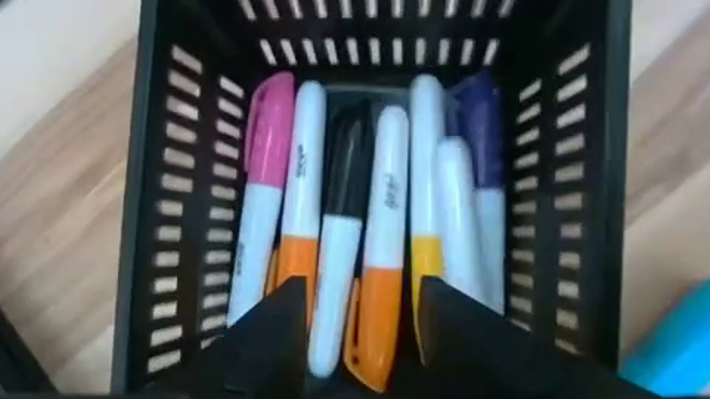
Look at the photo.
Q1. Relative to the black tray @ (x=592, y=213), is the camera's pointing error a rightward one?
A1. no

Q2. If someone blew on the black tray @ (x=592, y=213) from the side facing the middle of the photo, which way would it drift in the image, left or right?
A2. right

